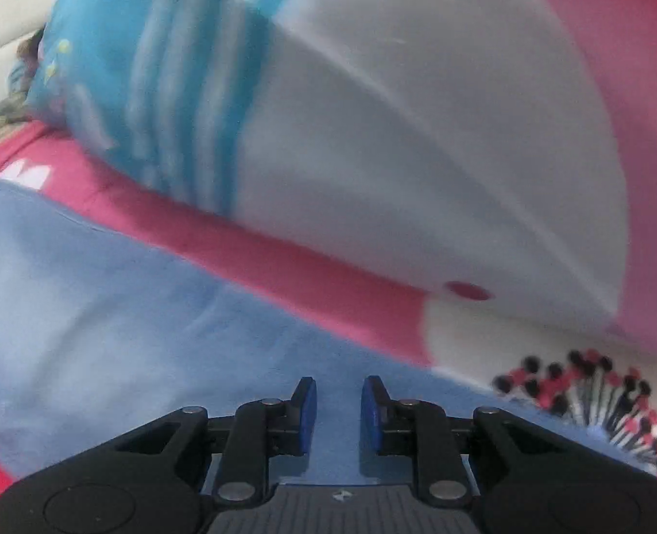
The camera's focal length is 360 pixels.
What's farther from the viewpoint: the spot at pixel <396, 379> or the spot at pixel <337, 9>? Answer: spot at pixel <396, 379>
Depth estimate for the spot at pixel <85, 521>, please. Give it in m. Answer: 0.039
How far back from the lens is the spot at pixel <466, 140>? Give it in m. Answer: 0.111
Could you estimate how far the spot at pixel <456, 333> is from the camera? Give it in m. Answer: 0.169
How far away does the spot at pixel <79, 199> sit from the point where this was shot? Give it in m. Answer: 0.286
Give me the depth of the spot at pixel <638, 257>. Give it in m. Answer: 0.102
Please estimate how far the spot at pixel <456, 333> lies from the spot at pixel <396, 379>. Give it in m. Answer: 0.049
